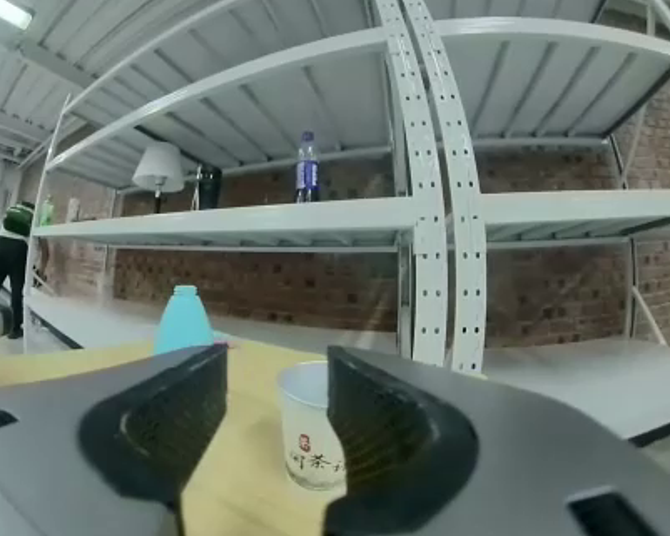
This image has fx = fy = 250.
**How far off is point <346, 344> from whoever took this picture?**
87.7 cm

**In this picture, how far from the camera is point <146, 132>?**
72.3 cm

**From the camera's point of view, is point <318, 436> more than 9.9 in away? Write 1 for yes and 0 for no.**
0

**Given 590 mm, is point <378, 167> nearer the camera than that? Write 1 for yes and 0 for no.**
0

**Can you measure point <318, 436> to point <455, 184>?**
42.0 cm

